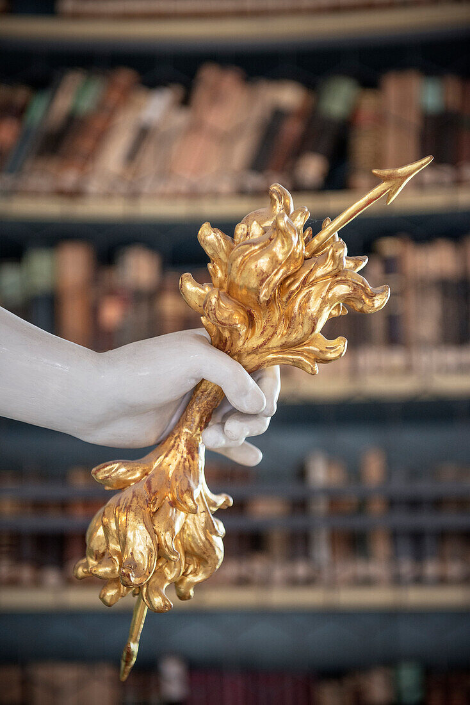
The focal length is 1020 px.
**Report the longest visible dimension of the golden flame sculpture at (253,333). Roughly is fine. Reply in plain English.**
It comes to about 48 centimeters.

